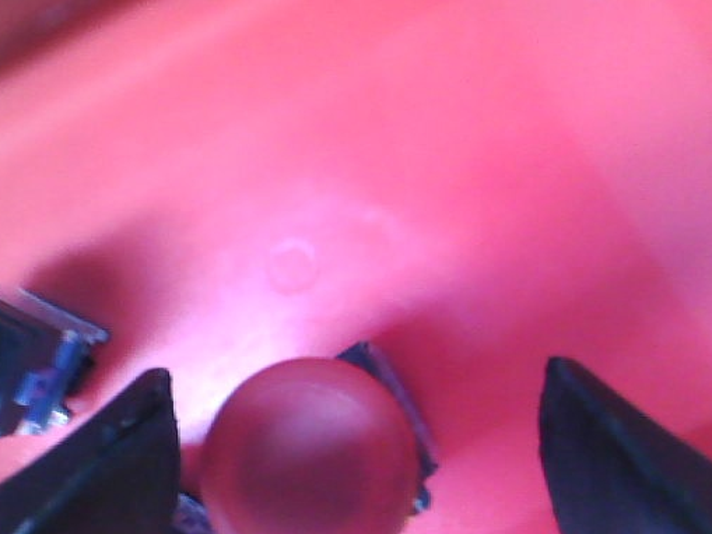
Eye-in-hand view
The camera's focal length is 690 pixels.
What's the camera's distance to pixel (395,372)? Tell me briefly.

0.192 m.

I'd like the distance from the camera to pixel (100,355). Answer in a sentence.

Its depth is about 0.203 m.

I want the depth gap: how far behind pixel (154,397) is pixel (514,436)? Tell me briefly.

Close to 0.087 m.

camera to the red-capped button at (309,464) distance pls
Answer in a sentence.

It's roughly 0.118 m from the lens.

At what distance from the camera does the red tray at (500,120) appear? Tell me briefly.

0.196 m from the camera.

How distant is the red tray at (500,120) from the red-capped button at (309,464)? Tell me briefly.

Close to 0.119 m.

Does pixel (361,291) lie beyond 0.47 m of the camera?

nope

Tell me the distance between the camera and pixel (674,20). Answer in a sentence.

It's 0.193 m away.

